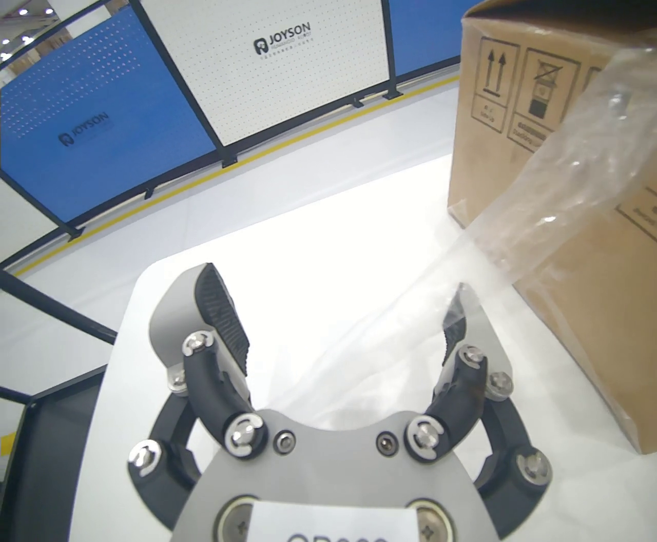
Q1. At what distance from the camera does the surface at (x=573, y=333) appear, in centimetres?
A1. 15.0 centimetres.

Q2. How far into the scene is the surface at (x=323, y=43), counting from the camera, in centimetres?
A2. 162.1 centimetres.

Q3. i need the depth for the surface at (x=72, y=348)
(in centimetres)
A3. 108.4 centimetres.

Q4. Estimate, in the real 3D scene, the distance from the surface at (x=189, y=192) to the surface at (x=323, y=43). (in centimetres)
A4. 142.1 centimetres.

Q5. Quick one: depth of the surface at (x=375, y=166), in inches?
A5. 56.1 inches.

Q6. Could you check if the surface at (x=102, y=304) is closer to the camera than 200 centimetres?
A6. Yes.

